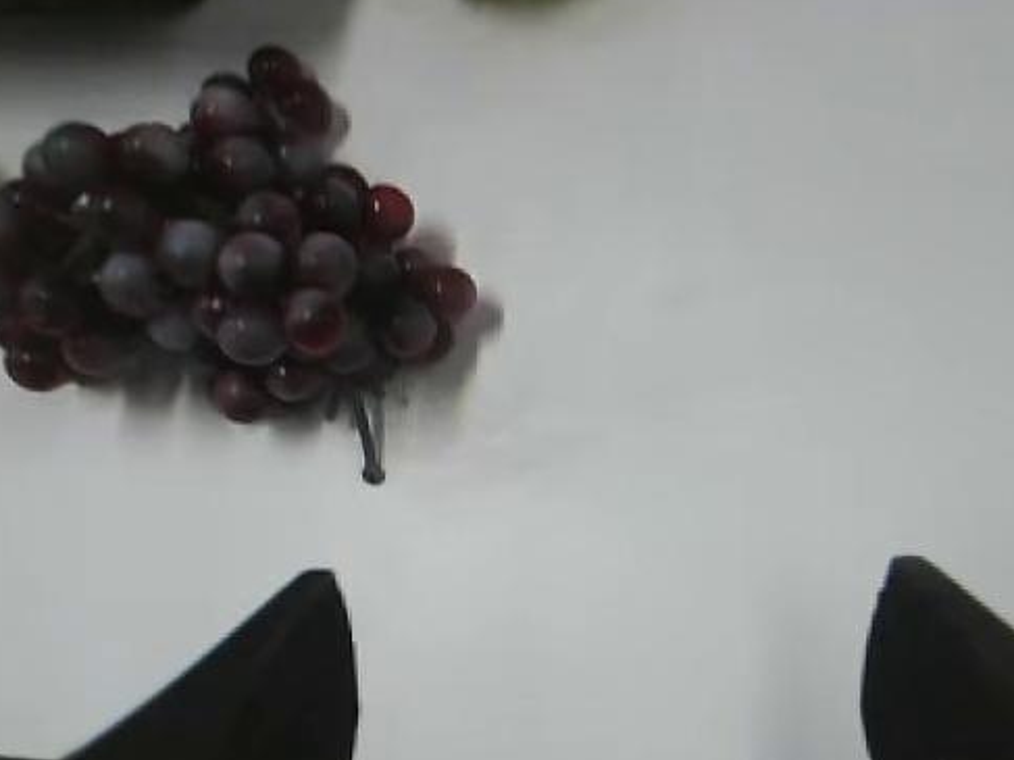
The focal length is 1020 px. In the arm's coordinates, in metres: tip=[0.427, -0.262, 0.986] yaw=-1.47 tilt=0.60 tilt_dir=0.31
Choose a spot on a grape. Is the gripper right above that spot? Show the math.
Grape: pixel (250, 338)
Going straight down, the gripper lands at: (691, 618)
Gap right in the picture ≈ -0.108 m
Gap up in the picture ≈ 0.073 m
Picture right, in the arm's axes = (cos(yaw), sin(yaw)) = (cos(-1.47), sin(-1.47)) = (0.101, -0.995)
Picture up, in the arm's axes = (-sin(yaw), cos(yaw)) = (0.995, 0.101)
Move = gap right · picture right + gap up · picture up = -0.108 · (0.101, -0.995) + 0.073 · (0.995, 0.101) = (0.062, 0.115) m
Goal = tip + move = (0.427, -0.262) + (0.062, 0.115) = (0.489, -0.147) m
Distance to move = √(0.062² + 0.115²) = 0.131 m
Lined up (within 0.02 m)? 0.131 ≥ 0.02, so no
